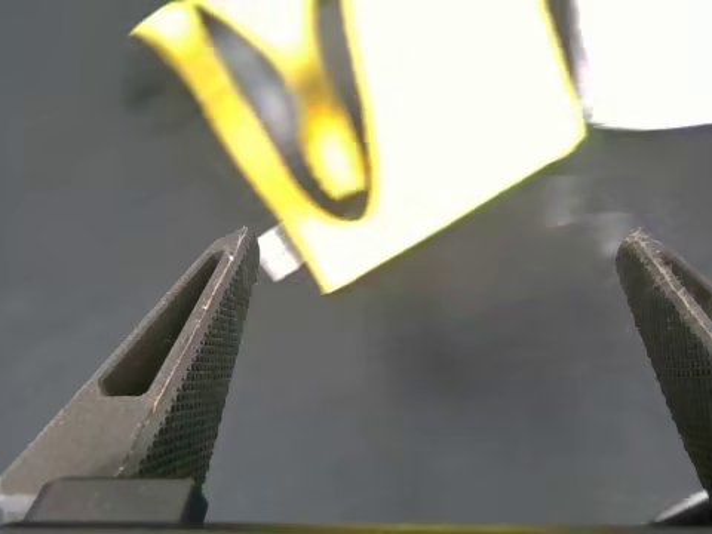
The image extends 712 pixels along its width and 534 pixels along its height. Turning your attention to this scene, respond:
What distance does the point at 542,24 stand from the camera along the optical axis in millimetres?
229

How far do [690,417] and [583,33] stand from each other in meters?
0.237

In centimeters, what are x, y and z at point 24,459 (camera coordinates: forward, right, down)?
(6.9, -4.5, 2.6)

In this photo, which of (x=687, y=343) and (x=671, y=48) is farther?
(x=671, y=48)

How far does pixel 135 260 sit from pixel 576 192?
0.245 meters

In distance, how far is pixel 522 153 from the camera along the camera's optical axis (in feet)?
0.808

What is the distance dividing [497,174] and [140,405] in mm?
217

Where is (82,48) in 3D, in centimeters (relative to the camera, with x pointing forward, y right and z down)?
(25.2, -13.8, -11.1)

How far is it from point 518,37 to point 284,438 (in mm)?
245

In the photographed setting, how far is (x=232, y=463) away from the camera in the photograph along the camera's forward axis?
0.272 metres

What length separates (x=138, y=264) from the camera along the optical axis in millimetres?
262

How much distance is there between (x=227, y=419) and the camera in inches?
10.64

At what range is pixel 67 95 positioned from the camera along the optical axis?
0.254m

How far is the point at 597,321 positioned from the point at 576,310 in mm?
15

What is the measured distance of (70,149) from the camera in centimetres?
25.6

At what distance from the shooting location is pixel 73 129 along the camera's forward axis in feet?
0.838

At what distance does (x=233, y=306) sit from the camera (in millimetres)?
107

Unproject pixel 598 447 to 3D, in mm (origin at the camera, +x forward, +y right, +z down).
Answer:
(279, 147, 110)

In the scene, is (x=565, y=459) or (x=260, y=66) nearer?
(x=260, y=66)

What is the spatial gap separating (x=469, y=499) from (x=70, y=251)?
0.856 ft

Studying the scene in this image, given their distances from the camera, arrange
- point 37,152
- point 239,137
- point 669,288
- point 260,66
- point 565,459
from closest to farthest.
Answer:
point 669,288, point 260,66, point 239,137, point 37,152, point 565,459

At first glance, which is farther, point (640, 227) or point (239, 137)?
point (640, 227)

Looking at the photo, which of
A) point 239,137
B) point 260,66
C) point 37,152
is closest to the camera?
point 260,66
